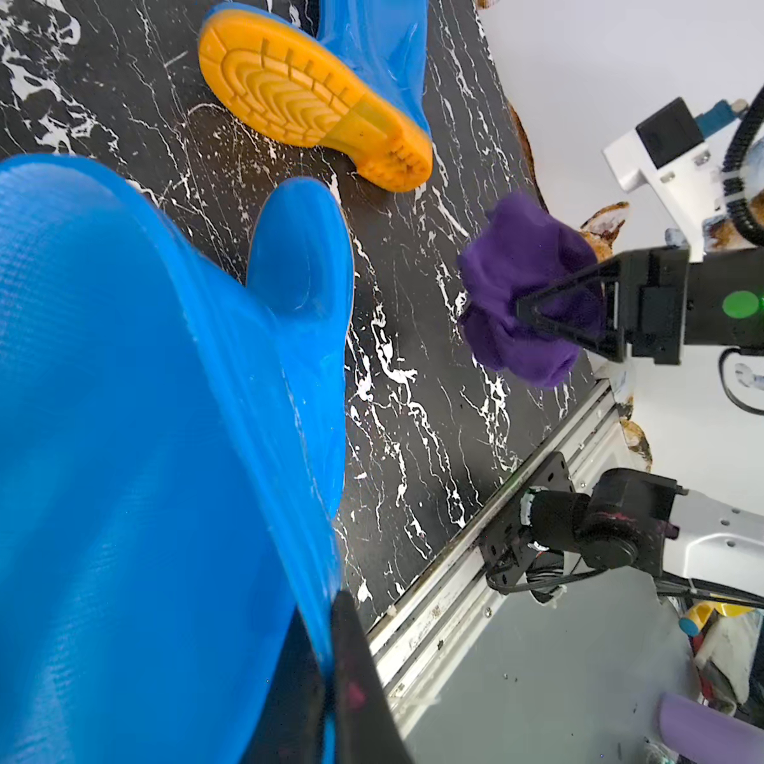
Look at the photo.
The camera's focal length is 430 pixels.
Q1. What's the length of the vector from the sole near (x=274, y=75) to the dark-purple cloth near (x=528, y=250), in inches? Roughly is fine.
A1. about 9 inches

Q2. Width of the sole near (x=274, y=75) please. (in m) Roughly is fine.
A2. about 0.08 meters

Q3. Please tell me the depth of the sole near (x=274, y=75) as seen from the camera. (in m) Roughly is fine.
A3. about 0.32 meters

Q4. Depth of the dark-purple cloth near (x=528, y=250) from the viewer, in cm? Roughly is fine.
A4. about 32 centimeters

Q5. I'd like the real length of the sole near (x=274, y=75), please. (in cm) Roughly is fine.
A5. about 22 centimeters

